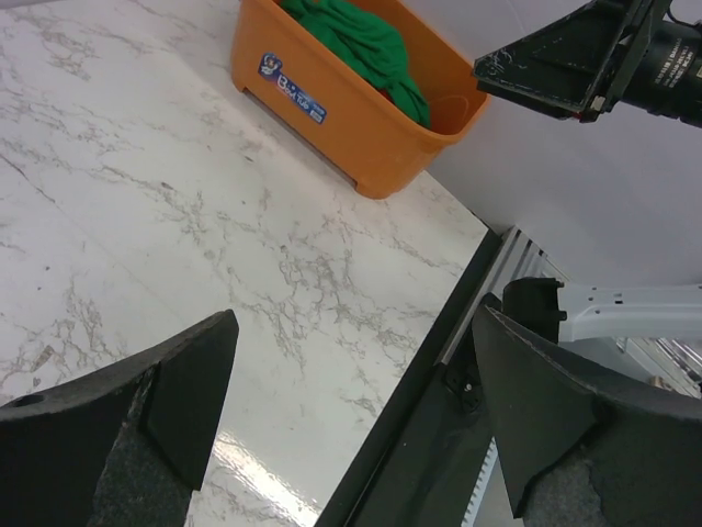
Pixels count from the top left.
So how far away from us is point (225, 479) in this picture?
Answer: 40.8 cm
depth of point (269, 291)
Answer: 52.8 cm
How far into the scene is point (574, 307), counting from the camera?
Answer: 51.2 cm
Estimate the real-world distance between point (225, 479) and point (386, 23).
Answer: 66.8 cm
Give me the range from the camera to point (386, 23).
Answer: 67.6 cm
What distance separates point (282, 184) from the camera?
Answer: 62.2 cm
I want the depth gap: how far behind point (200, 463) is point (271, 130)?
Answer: 55.1 cm
